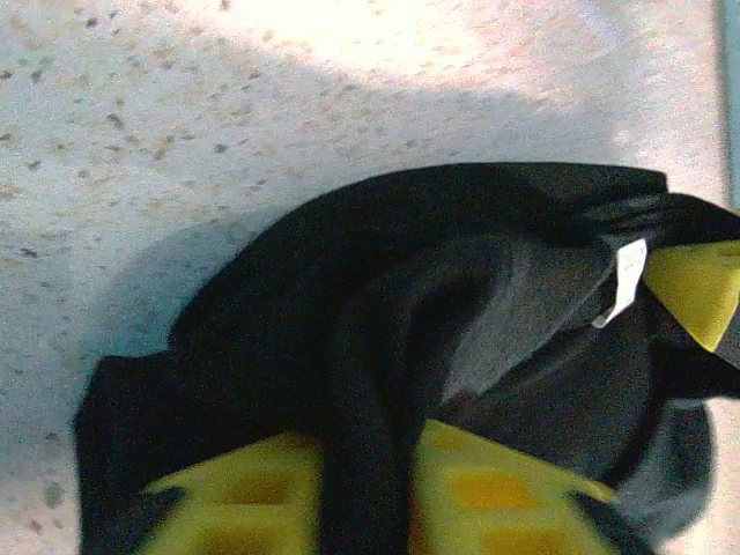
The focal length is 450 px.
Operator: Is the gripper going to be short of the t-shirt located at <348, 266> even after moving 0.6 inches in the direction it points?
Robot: yes
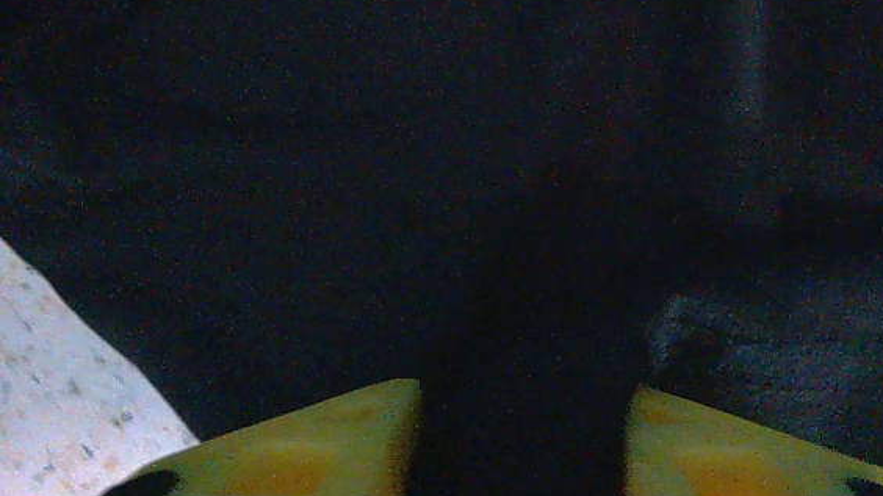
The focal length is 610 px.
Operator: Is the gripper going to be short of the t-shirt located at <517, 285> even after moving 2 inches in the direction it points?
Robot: no
